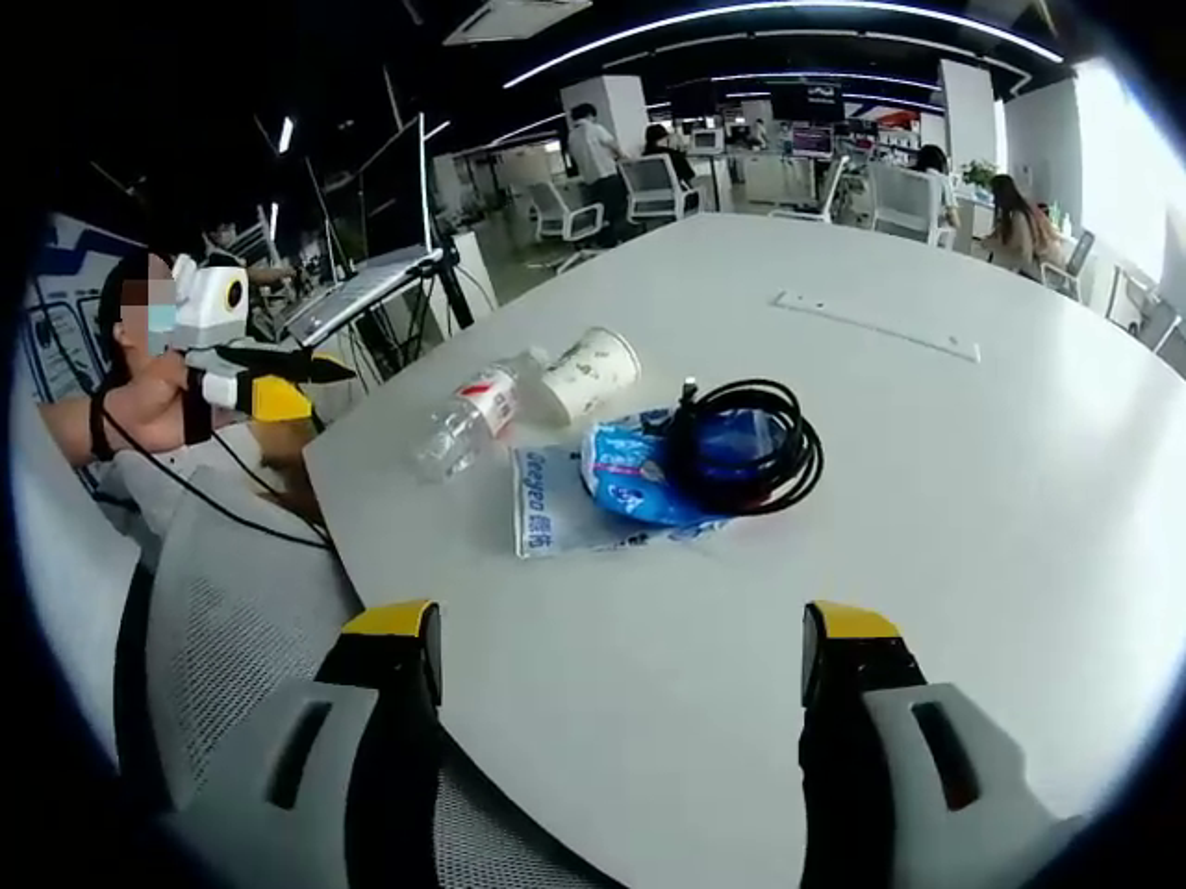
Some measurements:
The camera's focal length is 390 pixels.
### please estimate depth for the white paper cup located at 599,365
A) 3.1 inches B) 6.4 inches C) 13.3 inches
C

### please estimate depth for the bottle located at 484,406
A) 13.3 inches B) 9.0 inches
A

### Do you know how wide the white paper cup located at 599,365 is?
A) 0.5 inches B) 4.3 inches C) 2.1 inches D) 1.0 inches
C

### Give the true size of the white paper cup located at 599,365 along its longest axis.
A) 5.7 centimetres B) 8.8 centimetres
B

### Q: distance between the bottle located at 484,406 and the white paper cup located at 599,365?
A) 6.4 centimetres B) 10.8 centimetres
B

